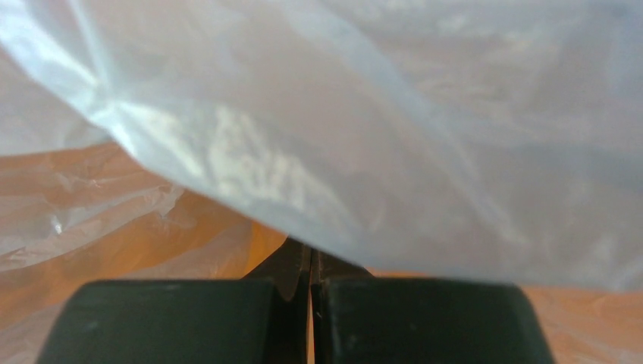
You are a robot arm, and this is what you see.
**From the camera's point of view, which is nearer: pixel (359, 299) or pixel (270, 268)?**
The nearer one is pixel (359, 299).

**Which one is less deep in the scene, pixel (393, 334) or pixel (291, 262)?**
Pixel (393, 334) is closer to the camera.

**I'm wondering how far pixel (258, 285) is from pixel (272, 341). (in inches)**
It comes to 0.3 inches.

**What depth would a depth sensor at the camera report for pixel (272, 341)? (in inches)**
The depth is 1.6 inches.

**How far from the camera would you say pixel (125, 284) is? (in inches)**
The camera is 1.3 inches from pixel (125, 284).

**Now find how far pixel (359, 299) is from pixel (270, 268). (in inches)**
Best guess: 2.3 inches.

